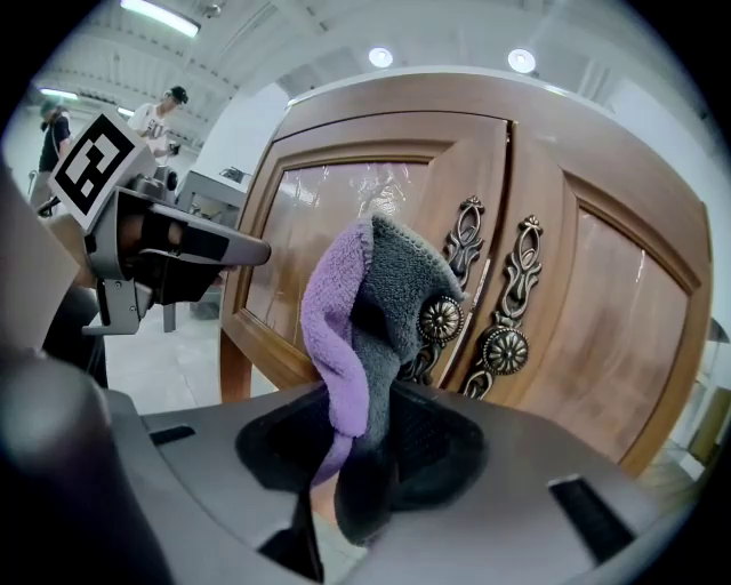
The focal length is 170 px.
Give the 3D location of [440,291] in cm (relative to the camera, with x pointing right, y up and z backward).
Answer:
(3.9, 0.1, -8.7)

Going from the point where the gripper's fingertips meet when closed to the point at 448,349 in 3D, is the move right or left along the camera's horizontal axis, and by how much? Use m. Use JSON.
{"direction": "right", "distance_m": 0.053}

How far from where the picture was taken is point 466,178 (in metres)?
0.086

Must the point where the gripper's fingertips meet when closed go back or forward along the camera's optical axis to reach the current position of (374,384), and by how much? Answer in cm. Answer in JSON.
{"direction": "back", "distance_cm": 2.3}

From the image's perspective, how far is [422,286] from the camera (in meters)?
0.084

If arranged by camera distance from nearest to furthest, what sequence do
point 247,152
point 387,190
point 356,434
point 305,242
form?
point 356,434
point 387,190
point 305,242
point 247,152

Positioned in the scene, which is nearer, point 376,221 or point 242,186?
point 376,221

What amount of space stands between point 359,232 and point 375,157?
0.096m

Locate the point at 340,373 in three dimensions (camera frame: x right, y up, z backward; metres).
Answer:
(-0.011, -0.036, -0.073)

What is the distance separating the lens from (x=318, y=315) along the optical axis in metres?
0.074

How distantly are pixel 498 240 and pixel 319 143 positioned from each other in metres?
0.188

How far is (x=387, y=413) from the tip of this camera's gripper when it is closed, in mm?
32

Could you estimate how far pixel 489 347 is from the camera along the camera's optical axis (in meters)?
0.072

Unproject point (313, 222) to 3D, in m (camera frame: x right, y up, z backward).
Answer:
(-0.048, 0.066, -0.146)

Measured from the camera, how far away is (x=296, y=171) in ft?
0.532

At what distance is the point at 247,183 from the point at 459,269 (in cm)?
114.1

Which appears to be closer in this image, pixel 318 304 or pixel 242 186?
pixel 318 304

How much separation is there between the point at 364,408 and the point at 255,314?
0.573 feet

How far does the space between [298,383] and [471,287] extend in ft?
0.518

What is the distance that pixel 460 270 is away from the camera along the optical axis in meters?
0.084

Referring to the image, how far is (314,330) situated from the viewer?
2.88 inches

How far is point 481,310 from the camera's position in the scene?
0.268 ft

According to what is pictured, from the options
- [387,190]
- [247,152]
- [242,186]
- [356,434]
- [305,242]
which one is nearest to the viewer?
[356,434]

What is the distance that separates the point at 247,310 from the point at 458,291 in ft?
0.747

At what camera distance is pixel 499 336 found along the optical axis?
0.070 metres

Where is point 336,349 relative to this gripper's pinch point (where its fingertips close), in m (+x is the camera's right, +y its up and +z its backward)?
(-0.006, 0.029, 0.034)

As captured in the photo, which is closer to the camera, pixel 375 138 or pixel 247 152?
pixel 375 138
